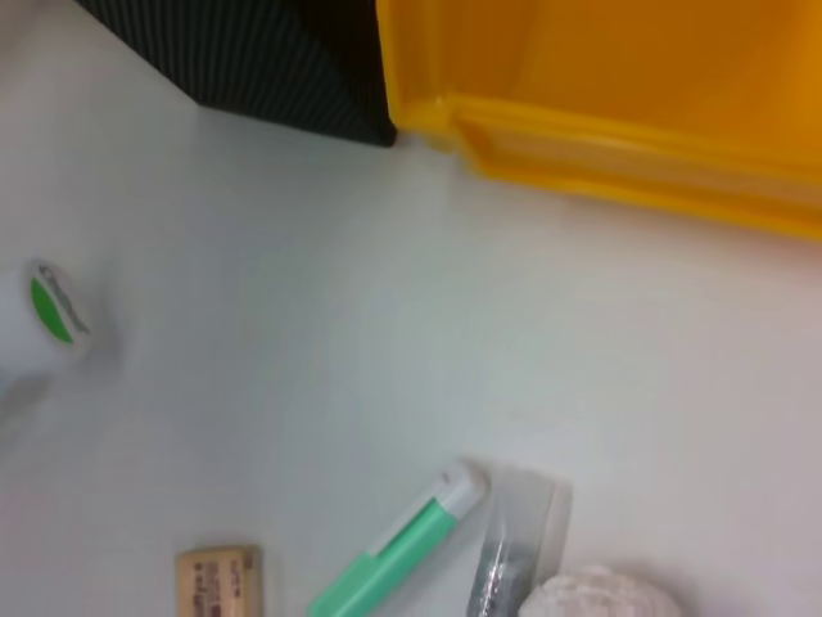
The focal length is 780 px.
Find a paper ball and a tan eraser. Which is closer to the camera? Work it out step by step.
Paper ball: pixel (594, 598), depth ≈ 18.7 cm
Tan eraser: pixel (221, 585), depth ≈ 22.1 cm
Depths: 18.7 < 22.1
Closer to the camera: paper ball
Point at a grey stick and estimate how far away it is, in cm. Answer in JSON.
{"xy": [507, 554], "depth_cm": 21.3}
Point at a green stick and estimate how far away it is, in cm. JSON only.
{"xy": [400, 546], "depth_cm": 21.2}
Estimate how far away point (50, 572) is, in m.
0.245
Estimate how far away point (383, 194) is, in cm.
24.1
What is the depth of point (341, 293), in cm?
23.9
